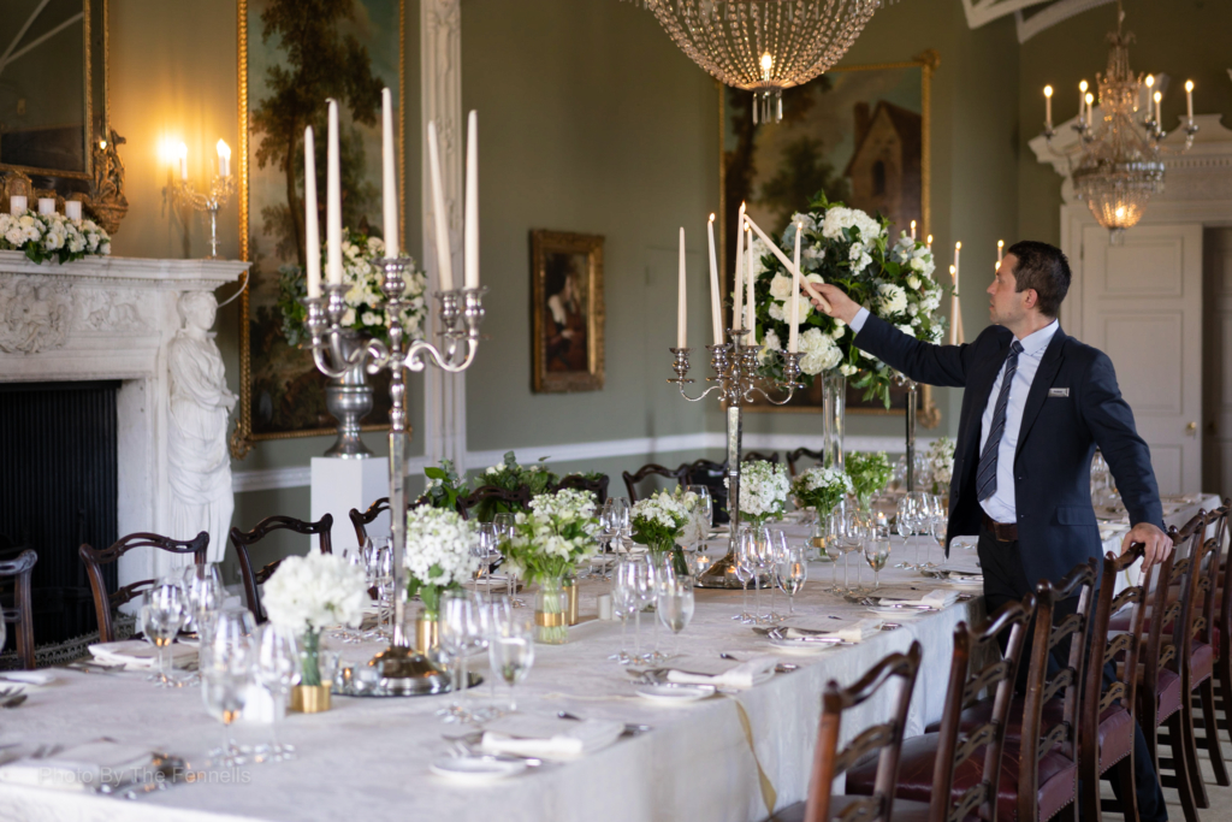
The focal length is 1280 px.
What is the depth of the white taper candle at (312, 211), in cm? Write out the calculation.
Endpoints: (310, 126), (314, 298)
True size ≈ 33.0 cm
Apparent size = √((314 − 310)² + (298 − 126)²) = 172 px
Distance from the camera = focal length × true size / apparent size = 1280 × 33.0 / 172 = 245.6 cm
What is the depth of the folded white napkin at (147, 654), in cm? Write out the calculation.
Endpoints: (91, 654), (198, 654)
True size ≈ 26.1 cm
Apparent size = 198 − 91 = 107 px
Distance from the camera = focal length × true size / apparent size = 1280 × 26.1 / 107 = 312.2 cm
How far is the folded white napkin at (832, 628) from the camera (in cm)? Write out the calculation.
Endpoints: (781, 624), (881, 627)
True size ≈ 25.9 cm
Apparent size = √((881 − 781)² + (627 − 624)²) = 100 px
Distance from the camera = focal length × true size / apparent size = 1280 × 25.9 / 100 = 331.5 cm
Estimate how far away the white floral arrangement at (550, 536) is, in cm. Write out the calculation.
Endpoints: (501, 543), (597, 543)
True size ≈ 24.7 cm
Apparent size = 597 − 501 = 96 px
Distance from the camera = focal length × true size / apparent size = 1280 × 24.7 / 96 = 329.3 cm
